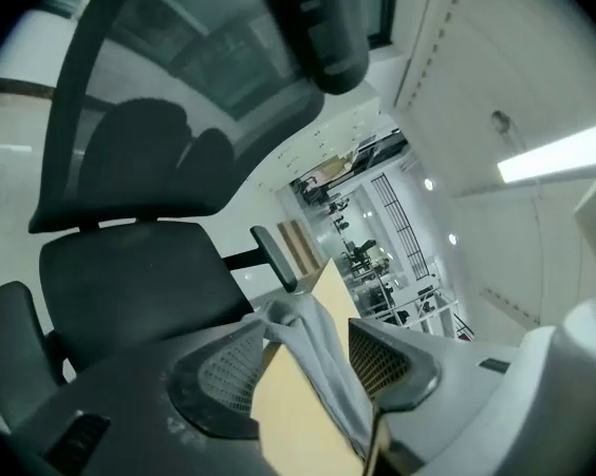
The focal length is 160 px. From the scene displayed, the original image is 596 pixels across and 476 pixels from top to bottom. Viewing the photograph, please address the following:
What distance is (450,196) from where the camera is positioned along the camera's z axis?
2.02 m

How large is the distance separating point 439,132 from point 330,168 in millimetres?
2130

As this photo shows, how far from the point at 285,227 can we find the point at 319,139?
121.1cm

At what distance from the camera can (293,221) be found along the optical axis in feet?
8.40

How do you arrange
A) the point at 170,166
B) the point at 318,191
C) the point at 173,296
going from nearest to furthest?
the point at 170,166 < the point at 173,296 < the point at 318,191

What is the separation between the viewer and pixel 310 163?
6.769ft

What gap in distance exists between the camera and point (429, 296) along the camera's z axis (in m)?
2.29

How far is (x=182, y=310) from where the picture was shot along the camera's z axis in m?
0.31

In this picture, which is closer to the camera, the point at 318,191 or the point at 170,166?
the point at 170,166

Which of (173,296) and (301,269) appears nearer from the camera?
(173,296)

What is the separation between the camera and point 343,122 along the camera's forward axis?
1.45m

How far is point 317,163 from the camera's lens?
7.073ft

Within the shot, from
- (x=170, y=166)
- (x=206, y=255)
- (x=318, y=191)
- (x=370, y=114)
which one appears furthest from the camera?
(x=318, y=191)

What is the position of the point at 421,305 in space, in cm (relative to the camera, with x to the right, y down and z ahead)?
(211.2, 115.8, 217.8)

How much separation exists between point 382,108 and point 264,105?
2.95m

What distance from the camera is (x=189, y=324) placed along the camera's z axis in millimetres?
310

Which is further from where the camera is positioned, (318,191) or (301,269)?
(318,191)

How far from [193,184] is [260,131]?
0.652ft

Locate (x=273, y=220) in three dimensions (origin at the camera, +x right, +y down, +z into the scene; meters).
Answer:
(-0.337, -0.245, 2.155)

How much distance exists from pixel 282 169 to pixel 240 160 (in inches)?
64.78

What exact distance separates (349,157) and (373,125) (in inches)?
52.05

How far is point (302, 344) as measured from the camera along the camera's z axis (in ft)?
0.58

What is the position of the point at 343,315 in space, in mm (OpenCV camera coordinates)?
(138, 234, 440)
